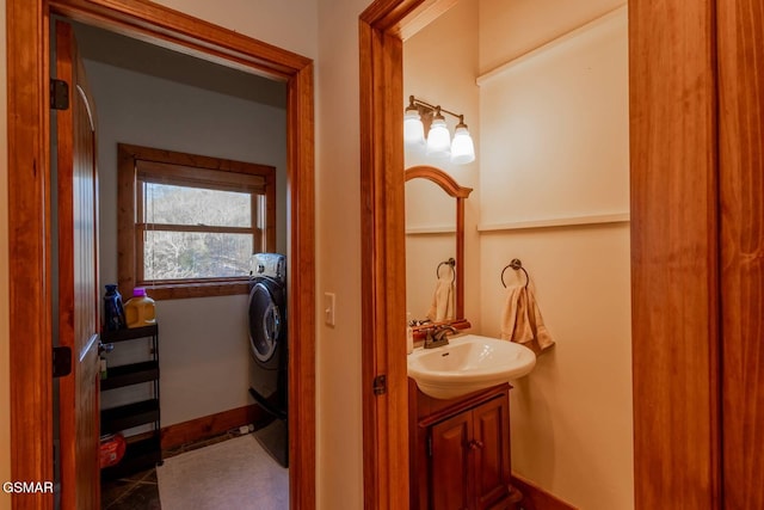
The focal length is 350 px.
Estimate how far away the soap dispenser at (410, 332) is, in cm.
162.7
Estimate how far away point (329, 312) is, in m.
1.312
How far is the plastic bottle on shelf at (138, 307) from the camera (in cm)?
234.2
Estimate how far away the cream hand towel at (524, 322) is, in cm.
192.4
